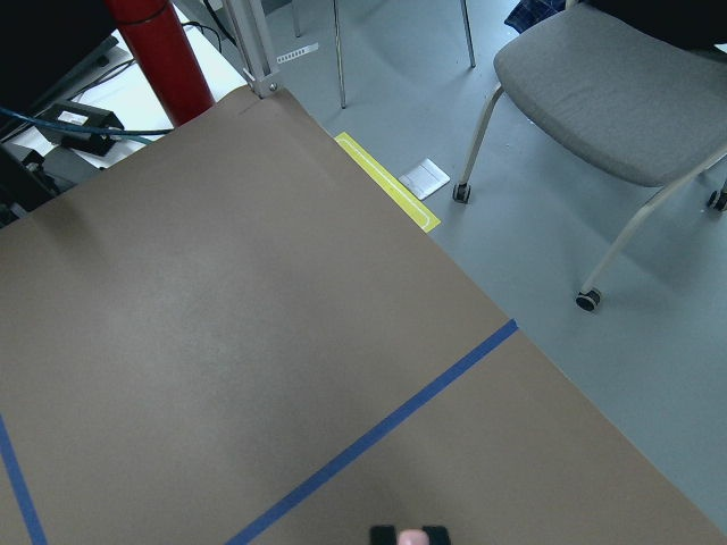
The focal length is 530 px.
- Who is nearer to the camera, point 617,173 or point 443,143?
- Point 617,173.
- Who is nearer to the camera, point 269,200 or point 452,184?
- Point 269,200.
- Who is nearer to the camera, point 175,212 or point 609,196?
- Point 175,212.
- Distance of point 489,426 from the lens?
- 0.407 m.
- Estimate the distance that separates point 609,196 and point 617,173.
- 0.524 m.
